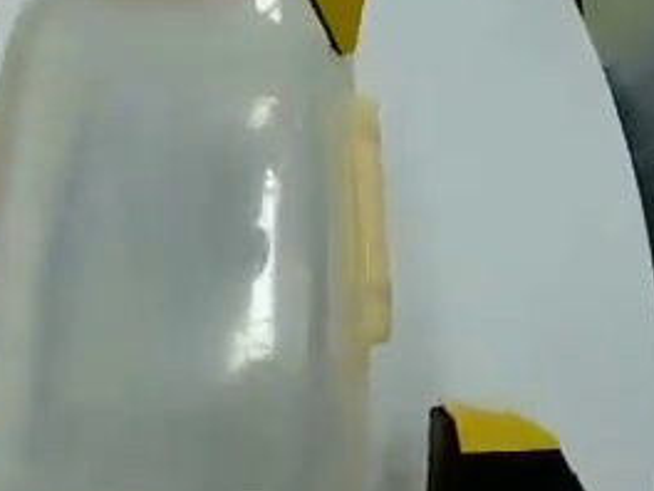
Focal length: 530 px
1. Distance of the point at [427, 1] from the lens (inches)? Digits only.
9.6
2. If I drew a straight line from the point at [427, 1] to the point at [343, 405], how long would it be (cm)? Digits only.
19.3
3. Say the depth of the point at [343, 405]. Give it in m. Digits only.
0.181
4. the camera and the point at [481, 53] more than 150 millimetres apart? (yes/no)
yes
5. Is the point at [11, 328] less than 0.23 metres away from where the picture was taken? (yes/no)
yes
